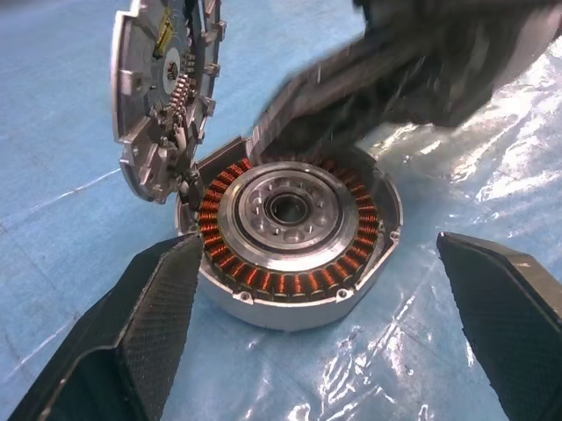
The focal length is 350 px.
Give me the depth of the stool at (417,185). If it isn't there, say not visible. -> not visible
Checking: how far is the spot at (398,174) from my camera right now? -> The camera is 19.9 cm from the spot at (398,174).
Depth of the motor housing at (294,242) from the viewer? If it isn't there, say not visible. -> Depth: 13.7 cm.
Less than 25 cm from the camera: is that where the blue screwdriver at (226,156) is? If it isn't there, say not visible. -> not visible
